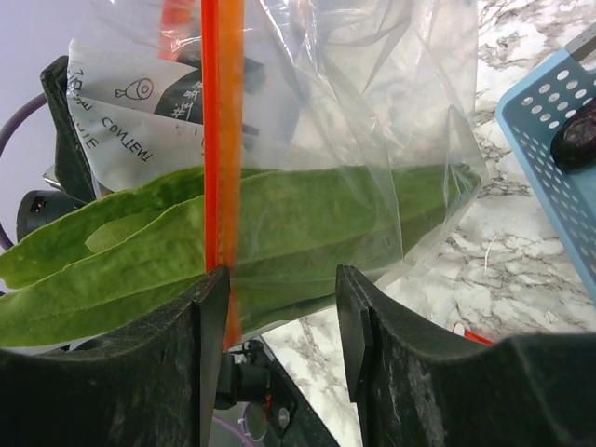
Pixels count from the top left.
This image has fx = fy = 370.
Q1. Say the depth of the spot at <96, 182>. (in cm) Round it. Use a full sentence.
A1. Along the camera's viewing axis, the spot at <96, 182> is 16 cm out.

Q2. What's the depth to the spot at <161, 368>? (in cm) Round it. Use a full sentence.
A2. Looking through the camera, the spot at <161, 368> is about 7 cm away.

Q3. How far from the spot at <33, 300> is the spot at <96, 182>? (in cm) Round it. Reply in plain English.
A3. Straight-line distance, the spot at <96, 182> to the spot at <33, 300>: 5 cm.

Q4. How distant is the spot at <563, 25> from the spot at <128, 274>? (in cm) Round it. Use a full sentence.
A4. The spot at <128, 274> and the spot at <563, 25> are 47 cm apart.

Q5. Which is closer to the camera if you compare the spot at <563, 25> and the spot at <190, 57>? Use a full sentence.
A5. Of the spot at <190, 57> and the spot at <563, 25>, the one nearer the lens is the spot at <190, 57>.

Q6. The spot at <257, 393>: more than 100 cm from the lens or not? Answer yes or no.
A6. no

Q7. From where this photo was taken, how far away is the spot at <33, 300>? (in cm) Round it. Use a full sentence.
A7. The spot at <33, 300> lies at roughly 13 cm from the camera.

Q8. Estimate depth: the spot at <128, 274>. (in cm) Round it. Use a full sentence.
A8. The spot at <128, 274> is at a depth of 14 cm.

